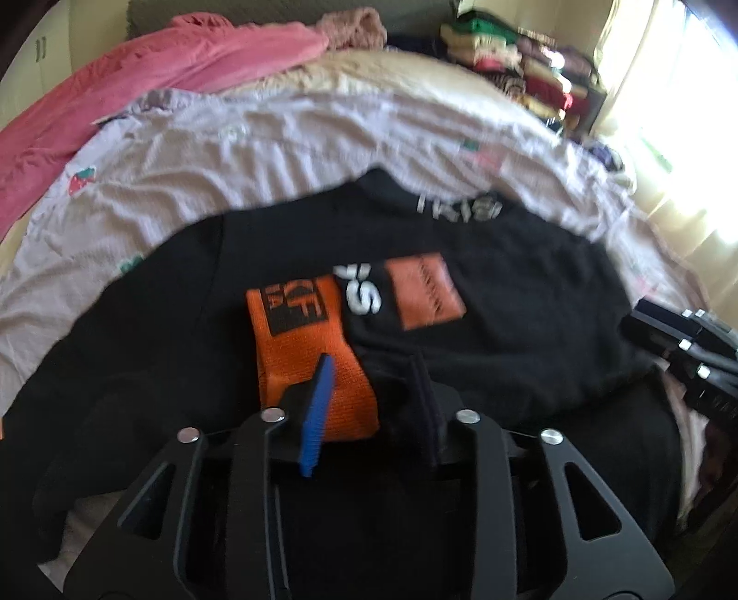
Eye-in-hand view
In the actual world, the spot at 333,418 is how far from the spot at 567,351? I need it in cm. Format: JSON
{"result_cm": 16.6}
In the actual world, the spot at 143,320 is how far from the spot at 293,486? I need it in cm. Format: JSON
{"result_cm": 12.1}
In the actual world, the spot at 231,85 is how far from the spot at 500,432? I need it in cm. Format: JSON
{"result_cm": 75.1}
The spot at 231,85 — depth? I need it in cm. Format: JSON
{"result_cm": 47.1}
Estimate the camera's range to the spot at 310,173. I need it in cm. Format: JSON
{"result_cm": 23.4}
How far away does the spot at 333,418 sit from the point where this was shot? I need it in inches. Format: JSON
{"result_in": 4.6}
